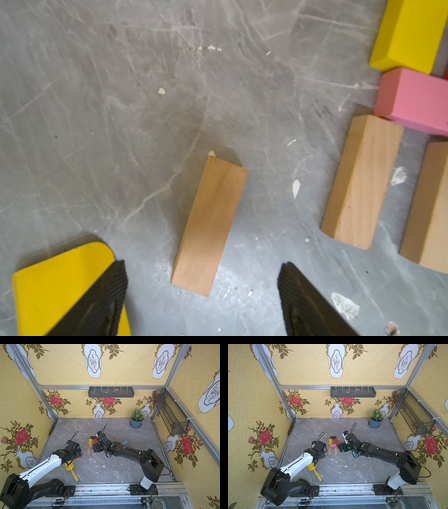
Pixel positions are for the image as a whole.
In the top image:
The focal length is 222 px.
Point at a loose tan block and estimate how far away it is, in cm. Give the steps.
Location: (209, 225)
Endpoints: (188, 290), (228, 162)
Span in the image = √((228 − 188)² + (290 − 162)²) = 134 px
Real span ≈ 7.5 cm
Depth = focal length × real span ÷ span in the image = 222 × 7.5 ÷ 134 = 12.4 cm
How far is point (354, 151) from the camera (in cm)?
13.9
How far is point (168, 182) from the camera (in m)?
0.144
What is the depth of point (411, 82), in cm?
13.7
